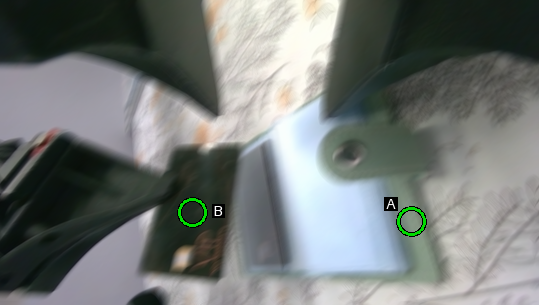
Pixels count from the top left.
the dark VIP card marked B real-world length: 8 centimeters
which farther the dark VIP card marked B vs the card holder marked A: the dark VIP card
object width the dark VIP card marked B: 5 centimeters
